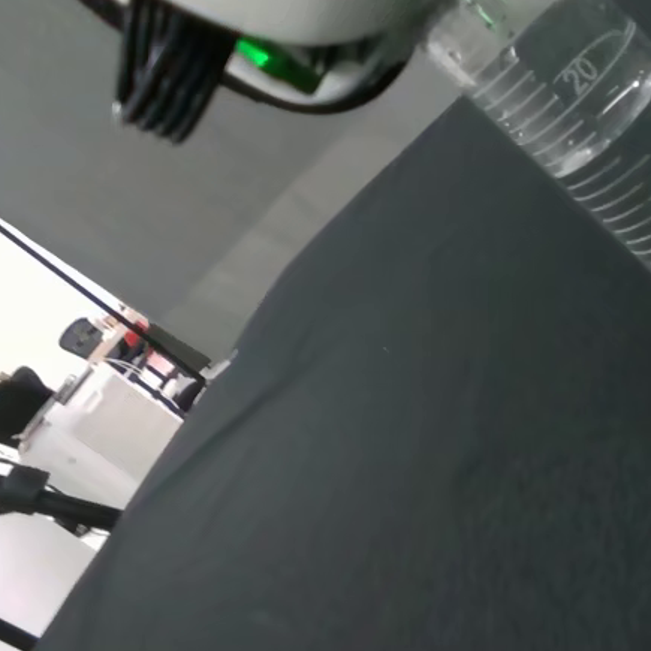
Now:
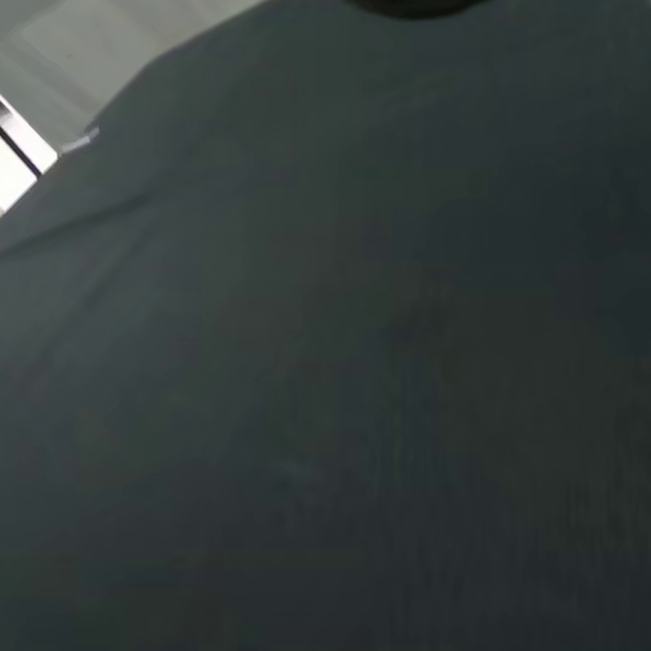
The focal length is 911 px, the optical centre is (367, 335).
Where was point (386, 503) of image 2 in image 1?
out of view
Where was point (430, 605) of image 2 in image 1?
out of view
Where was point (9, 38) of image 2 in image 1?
[191, 295]
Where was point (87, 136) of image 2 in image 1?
[228, 360]
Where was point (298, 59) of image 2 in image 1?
[391, 225]
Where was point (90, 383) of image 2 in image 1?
[205, 608]
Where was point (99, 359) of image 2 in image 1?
[215, 579]
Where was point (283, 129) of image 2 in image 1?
[377, 294]
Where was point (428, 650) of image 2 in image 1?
out of view
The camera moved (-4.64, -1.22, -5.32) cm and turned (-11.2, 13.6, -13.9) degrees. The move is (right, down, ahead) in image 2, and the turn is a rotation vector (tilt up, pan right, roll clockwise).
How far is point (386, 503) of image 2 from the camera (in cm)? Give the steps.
Match in image 1: out of view, so can't triangulate
Depth ≈ 25.9 cm
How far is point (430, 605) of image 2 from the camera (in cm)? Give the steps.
Match in image 1: out of view, so can't triangulate
Depth ≈ 22.5 cm
